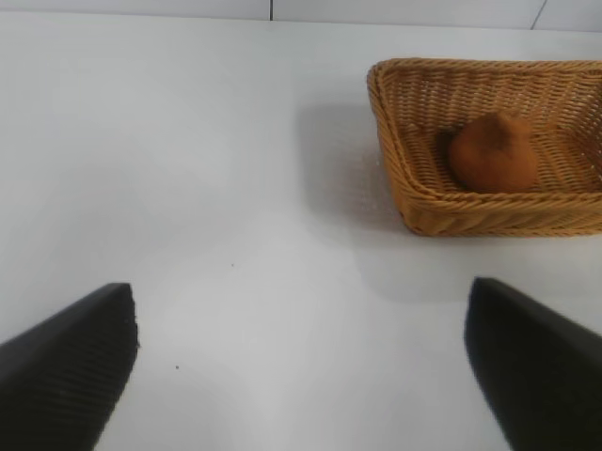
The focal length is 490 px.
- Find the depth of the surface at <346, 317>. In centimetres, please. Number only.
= 41
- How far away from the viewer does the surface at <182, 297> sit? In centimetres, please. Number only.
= 41
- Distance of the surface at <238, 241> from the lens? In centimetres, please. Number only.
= 44
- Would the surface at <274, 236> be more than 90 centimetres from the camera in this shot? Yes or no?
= No
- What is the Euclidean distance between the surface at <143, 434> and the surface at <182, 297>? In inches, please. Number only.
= 4
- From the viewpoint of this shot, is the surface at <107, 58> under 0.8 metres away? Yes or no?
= Yes
